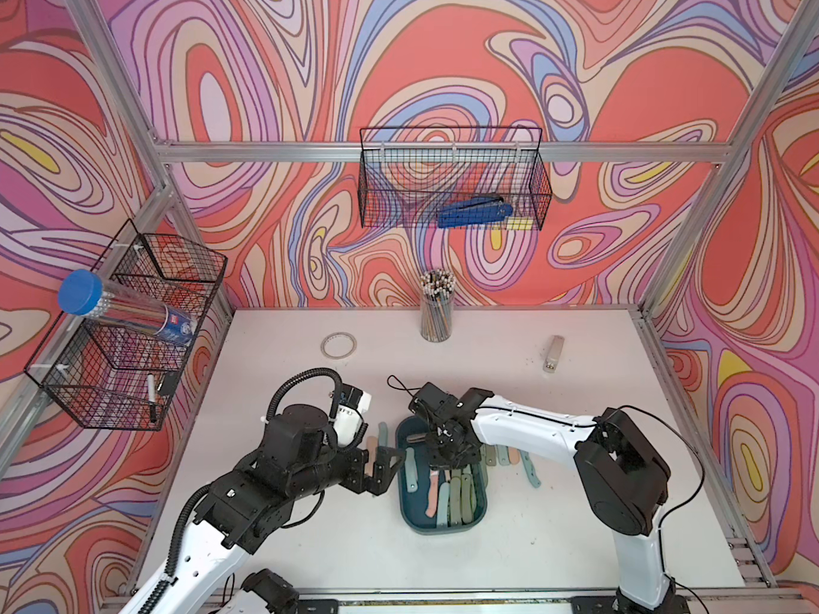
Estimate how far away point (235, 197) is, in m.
1.006
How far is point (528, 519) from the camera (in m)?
0.872
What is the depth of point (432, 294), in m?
1.029
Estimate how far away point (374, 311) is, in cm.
127.6
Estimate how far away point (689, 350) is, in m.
1.088
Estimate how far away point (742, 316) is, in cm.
90.3
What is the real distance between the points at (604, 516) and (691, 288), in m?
0.793
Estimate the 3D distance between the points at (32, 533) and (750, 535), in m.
1.266
